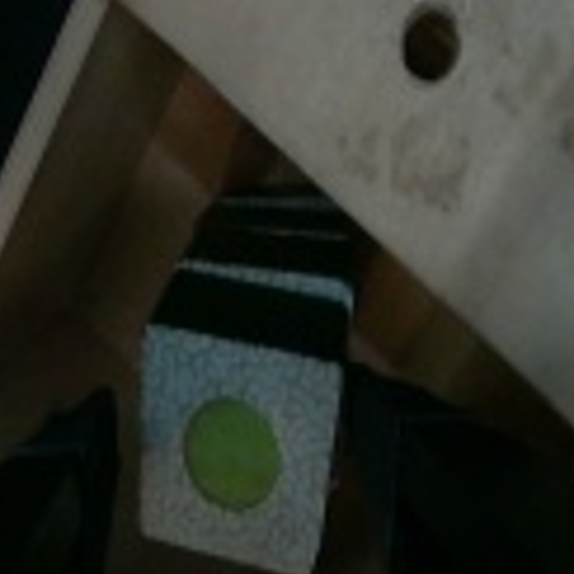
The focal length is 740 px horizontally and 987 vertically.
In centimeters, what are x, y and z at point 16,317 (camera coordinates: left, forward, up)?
(7.1, 18.7, -0.6)

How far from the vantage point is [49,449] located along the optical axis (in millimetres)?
109

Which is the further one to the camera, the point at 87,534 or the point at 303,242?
the point at 303,242

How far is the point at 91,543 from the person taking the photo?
12.2 cm

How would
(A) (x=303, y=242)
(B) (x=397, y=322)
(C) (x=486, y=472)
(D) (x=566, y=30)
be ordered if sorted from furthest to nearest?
1. (B) (x=397, y=322)
2. (A) (x=303, y=242)
3. (D) (x=566, y=30)
4. (C) (x=486, y=472)

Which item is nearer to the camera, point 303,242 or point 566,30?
point 566,30

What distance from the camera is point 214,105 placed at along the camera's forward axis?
0.236 metres

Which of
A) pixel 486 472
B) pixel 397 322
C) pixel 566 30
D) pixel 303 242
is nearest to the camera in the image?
pixel 486 472

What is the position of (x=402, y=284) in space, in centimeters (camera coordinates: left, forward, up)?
(-3.5, 23.6, 0.0)

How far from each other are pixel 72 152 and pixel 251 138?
8.0 centimetres

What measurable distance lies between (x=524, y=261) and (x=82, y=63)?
8.8 centimetres

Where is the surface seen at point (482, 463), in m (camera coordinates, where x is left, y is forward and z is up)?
(-0.026, 0.104, -0.018)

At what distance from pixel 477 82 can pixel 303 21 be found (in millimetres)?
31

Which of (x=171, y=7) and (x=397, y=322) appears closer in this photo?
(x=171, y=7)

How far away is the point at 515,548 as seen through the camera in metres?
0.086

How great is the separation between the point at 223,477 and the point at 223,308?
25mm

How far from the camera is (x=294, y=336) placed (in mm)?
140

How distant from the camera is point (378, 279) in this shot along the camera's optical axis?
238mm

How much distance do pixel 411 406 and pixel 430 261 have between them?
0.022 m

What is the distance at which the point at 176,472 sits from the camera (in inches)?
5.57

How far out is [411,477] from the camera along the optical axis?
11.5 cm

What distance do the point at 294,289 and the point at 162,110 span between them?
0.097 metres

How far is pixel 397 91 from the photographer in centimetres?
13.2
